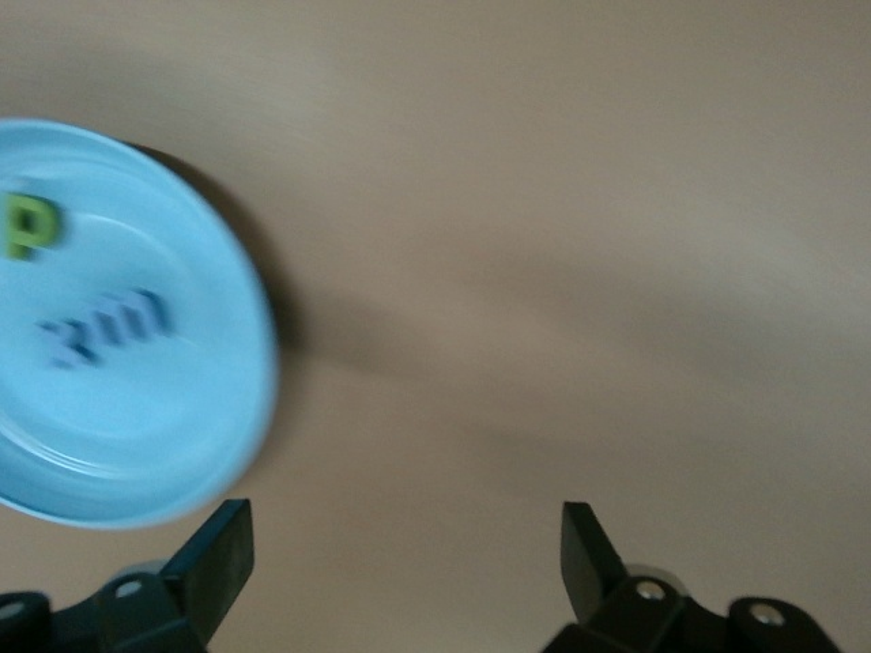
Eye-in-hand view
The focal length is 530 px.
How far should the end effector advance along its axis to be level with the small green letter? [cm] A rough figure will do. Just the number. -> 10
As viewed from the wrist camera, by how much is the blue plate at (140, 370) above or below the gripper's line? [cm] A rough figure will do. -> up: 3
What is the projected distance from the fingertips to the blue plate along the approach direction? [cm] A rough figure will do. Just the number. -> 11
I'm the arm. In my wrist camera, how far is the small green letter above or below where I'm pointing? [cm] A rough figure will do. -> up: 11
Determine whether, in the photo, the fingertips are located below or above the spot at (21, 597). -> above
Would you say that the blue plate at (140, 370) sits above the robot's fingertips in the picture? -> yes
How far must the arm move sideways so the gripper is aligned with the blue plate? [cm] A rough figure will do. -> left: 15
